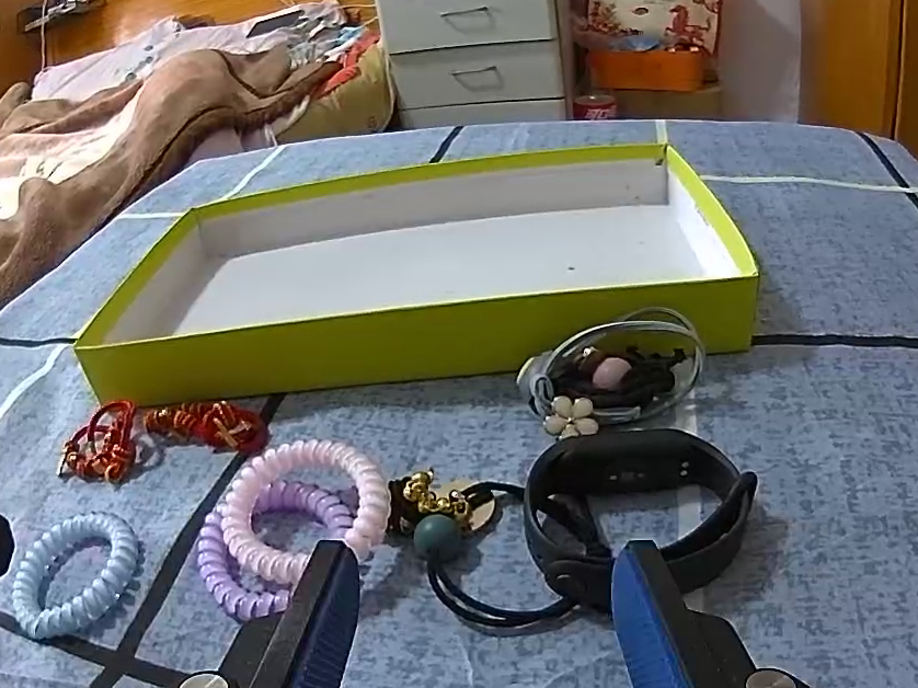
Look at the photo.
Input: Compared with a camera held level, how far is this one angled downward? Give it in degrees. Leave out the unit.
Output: 34
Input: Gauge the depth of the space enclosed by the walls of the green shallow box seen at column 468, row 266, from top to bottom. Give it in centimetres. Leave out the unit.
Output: 3.0
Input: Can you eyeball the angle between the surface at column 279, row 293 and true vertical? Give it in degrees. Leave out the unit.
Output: 89
